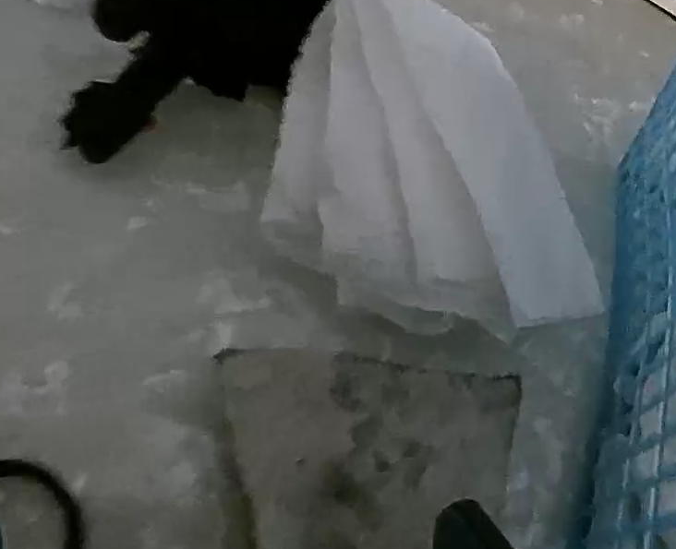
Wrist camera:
Q: How far off is pixel column 167, row 532 from whoever took this picture (metres)?
A: 0.128 metres
Q: Find the depth of pixel column 674, row 217. [metres]
A: 0.164 metres
Q: Need depth of pixel column 60, row 41 from the camera. [metres]
A: 0.207 metres
